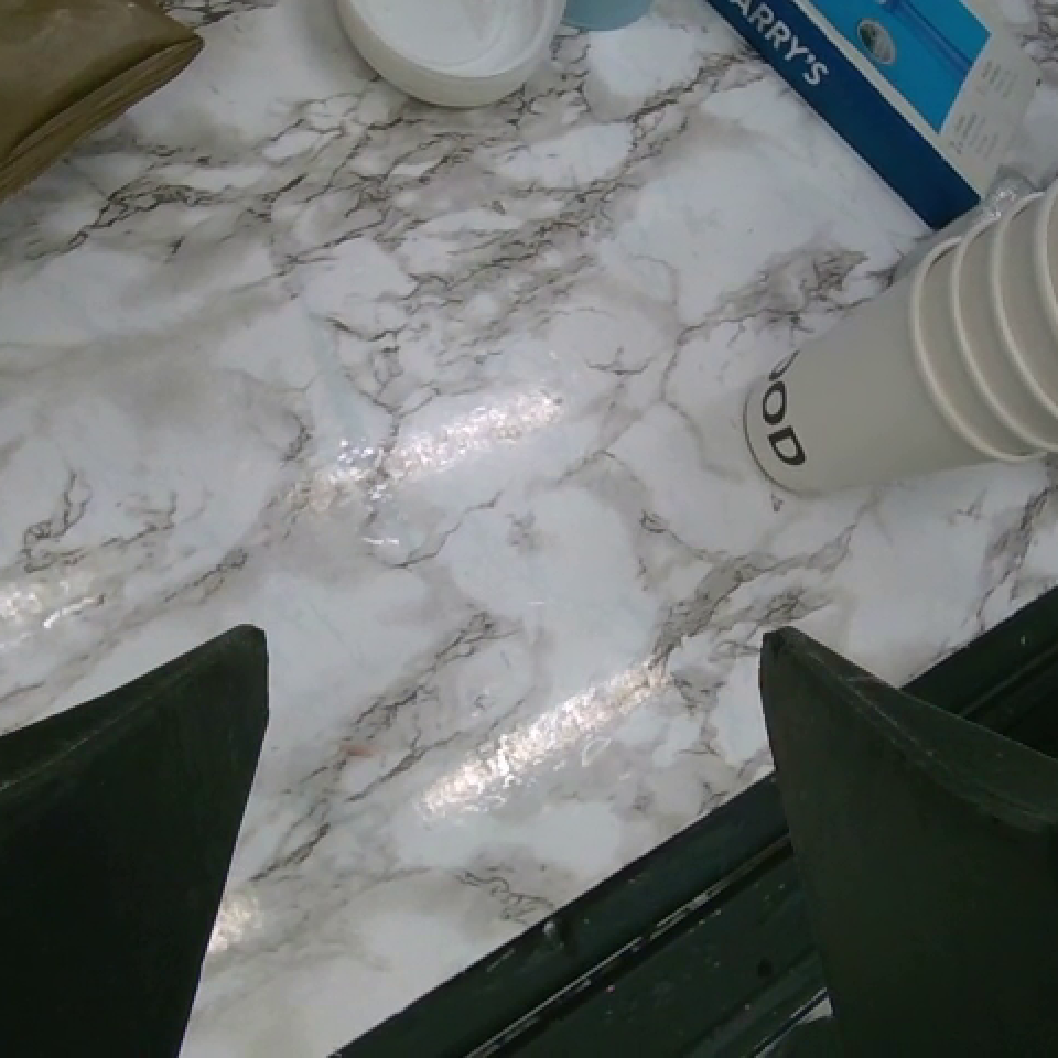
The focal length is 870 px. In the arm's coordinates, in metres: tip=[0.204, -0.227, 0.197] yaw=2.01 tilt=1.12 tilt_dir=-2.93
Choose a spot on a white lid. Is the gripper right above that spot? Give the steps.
White lid: at (452, 54)
Going straight down, the gripper lands at: (323, 682)
Gap right in the picture ~ 0.033 m
Gap up in the picture ~ 0.250 m
Picture right, in the arm's axes = (cos(yaw), sin(yaw)) = (cos(2.01), sin(2.01)) = (-0.425, 0.905)
Picture up, in the arm's axes = (-sin(yaw), cos(yaw)) = (-0.905, -0.425)
Move = gap right * picture right + gap up * picture up = 0.033 * (-0.425, 0.905) + 0.250 * (-0.905, -0.425) = (-0.240, -0.076) m
New position = tip + move = (0.204, -0.227) + (-0.240, -0.076) = (-0.036, -0.303) m
Length of the move = sqrt((-0.240)**2 + (-0.076)**2) = 0.252 m
Lined up (within 0.02 m)? 0.252 >= 0.02, so no
